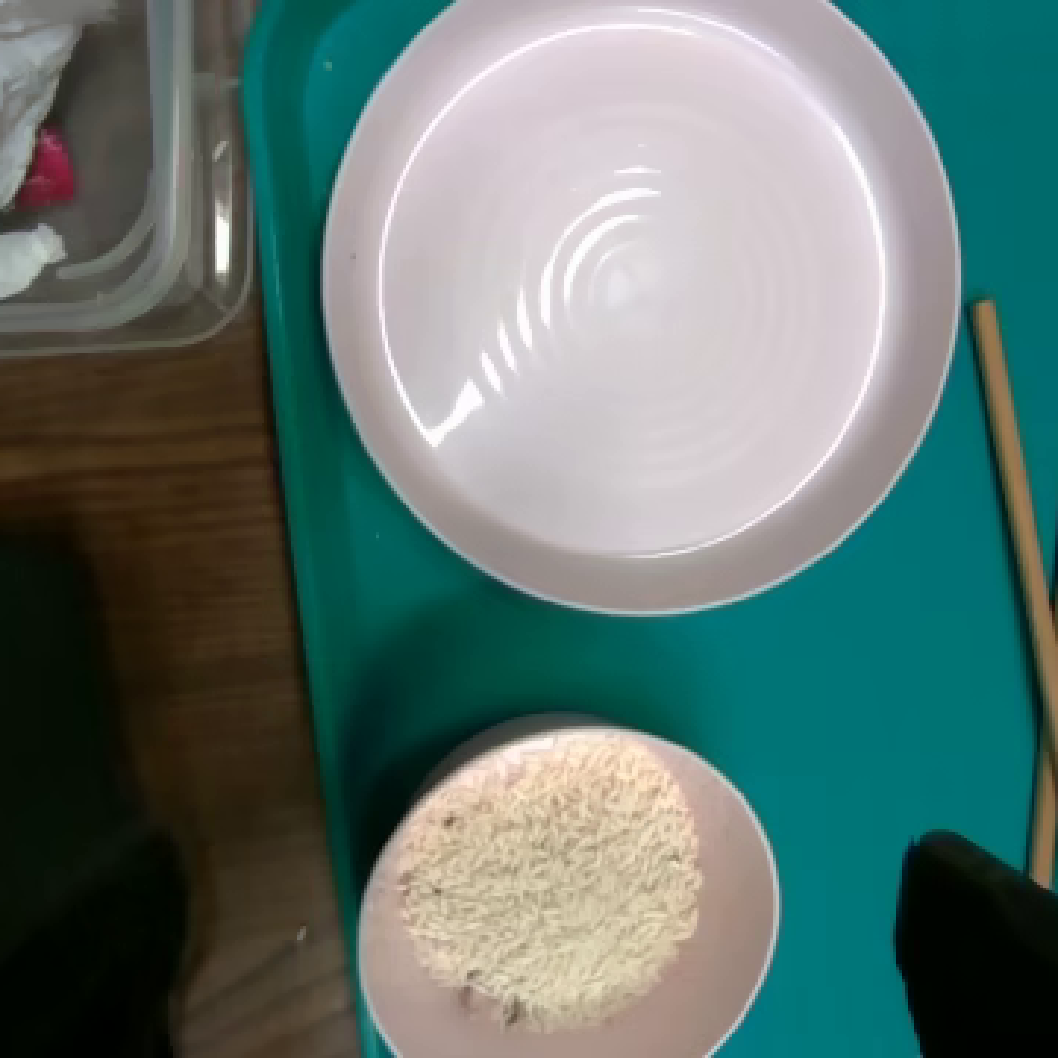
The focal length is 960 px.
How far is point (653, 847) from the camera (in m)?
0.299
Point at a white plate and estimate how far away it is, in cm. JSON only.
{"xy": [645, 260], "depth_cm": 28.3}
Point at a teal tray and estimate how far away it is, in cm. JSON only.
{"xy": [847, 686], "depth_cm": 32.3}
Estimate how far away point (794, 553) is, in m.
0.292
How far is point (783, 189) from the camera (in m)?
0.287
